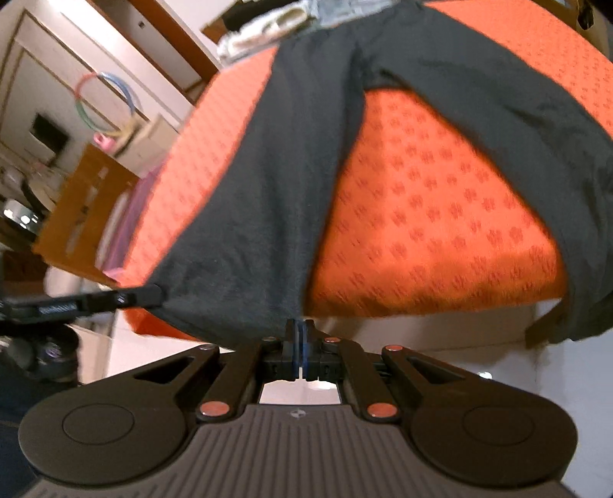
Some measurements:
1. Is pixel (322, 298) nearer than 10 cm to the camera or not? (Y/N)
N
